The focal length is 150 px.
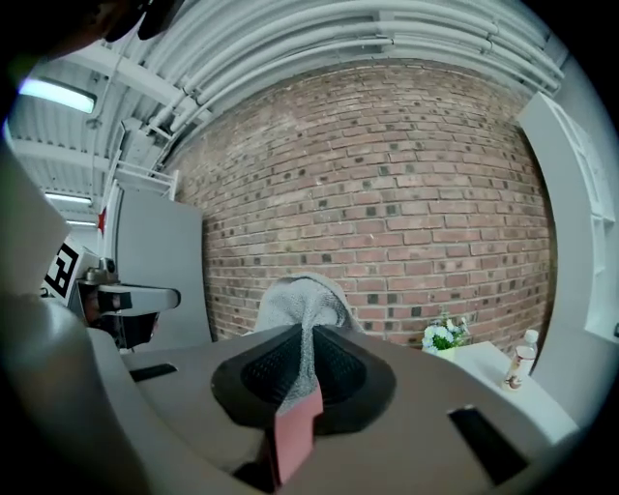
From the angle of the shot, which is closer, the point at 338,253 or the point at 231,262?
the point at 338,253

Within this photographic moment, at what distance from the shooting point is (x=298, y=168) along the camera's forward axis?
0.652 meters

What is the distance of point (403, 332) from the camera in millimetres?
496

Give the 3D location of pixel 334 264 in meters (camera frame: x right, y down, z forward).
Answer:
(0.097, 0.052, 0.599)

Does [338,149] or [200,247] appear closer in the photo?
[338,149]

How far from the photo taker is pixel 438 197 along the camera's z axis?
46.0 centimetres

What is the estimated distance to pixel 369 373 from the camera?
0.047m

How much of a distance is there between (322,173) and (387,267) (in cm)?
49.2

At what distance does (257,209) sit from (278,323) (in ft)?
2.343

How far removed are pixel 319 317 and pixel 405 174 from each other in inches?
26.31

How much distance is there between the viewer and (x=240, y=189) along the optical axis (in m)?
0.769

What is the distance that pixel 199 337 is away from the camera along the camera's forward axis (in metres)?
0.686

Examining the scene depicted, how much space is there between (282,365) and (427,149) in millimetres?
842

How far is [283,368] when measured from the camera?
79 mm

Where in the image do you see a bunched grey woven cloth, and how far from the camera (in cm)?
(298, 295), 11.5 cm

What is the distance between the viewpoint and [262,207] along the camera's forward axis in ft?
2.342

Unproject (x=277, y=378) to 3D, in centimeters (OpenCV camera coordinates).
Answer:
(-2.1, 7.8, 7.2)
